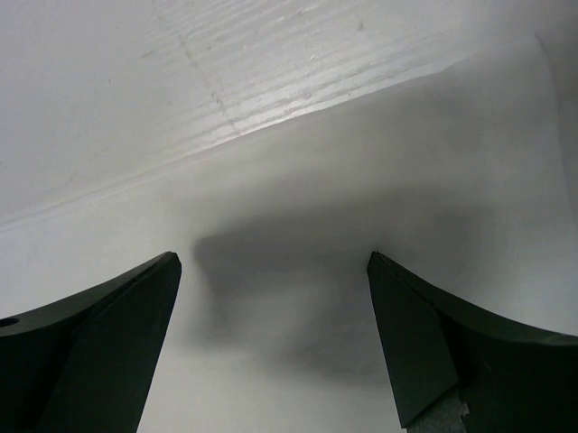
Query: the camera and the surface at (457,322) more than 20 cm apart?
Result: Nope
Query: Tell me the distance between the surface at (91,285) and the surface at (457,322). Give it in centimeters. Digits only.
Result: 16.9
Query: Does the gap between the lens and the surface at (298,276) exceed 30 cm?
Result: Nope
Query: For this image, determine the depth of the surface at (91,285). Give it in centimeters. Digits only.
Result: 17.7
